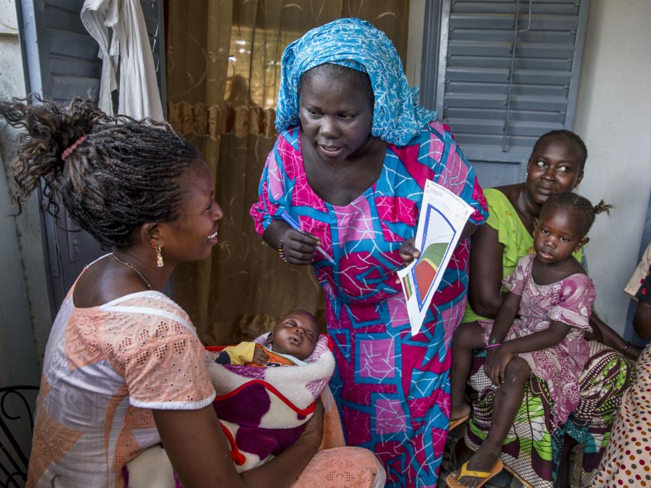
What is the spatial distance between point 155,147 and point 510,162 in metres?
2.26

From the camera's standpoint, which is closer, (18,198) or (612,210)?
(18,198)

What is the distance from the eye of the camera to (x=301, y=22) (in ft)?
10.8

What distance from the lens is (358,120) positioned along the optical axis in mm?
1722

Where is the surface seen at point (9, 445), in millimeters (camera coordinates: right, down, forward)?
(-1115, 713, 1914)

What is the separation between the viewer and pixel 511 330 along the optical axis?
2276 mm

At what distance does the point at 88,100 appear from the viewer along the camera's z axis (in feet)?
4.46

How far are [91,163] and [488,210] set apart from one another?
1.61 meters

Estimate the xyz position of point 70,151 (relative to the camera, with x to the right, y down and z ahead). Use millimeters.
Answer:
(-591, -215, 1259)

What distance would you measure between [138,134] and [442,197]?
2.97 feet

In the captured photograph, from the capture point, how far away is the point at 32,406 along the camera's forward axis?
7.23ft

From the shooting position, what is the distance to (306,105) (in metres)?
1.74

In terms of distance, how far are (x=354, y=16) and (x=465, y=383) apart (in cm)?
221

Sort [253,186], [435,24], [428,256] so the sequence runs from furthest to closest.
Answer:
[253,186], [435,24], [428,256]

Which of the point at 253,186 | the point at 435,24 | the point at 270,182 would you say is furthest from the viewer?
the point at 253,186

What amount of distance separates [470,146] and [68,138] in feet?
7.40

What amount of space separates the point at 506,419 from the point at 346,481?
32.0 inches

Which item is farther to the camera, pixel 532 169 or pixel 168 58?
pixel 168 58

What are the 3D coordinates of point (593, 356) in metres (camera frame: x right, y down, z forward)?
(1.11, 0.47, 2.23)

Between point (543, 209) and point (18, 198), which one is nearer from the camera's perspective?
point (18, 198)

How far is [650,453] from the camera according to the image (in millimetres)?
1771

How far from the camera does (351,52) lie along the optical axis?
1665 millimetres

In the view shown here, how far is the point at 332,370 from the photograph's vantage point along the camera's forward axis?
1.69 meters
